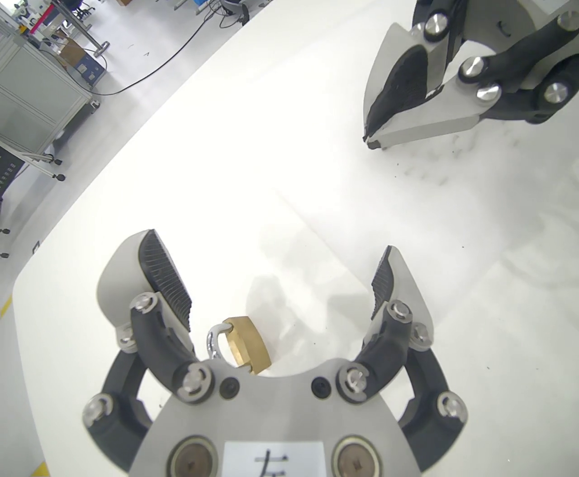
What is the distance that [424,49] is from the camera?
3.57 inches

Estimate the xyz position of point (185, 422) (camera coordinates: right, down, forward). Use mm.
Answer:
(-24, 46, 51)

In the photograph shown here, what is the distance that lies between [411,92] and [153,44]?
337.1cm

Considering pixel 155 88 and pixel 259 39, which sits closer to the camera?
pixel 259 39

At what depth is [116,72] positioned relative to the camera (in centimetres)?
237.3

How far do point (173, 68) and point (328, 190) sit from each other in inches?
100.13

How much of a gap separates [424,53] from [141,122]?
236.0cm

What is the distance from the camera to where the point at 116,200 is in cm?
30.7

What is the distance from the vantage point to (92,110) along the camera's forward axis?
89.40 inches

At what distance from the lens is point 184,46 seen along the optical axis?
2.00 meters

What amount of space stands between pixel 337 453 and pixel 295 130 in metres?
0.26

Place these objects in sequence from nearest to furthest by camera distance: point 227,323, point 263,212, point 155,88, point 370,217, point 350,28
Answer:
point 227,323 → point 370,217 → point 263,212 → point 350,28 → point 155,88

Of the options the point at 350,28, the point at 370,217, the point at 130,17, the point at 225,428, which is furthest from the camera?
the point at 130,17

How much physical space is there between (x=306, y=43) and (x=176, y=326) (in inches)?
14.40

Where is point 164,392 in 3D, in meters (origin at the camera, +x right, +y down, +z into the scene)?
(-0.112, 0.148, 0.199)

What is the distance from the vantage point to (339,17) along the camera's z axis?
0.28 meters

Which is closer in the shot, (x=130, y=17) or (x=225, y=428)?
(x=225, y=428)

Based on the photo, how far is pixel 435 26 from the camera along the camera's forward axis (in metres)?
0.09

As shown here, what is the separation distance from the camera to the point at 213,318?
20.5cm

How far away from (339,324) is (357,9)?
0.40 meters

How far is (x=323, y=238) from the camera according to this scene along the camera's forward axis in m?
0.19

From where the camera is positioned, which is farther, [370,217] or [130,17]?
[130,17]

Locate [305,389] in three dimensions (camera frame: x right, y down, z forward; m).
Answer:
(0.007, 0.042, 0.059)
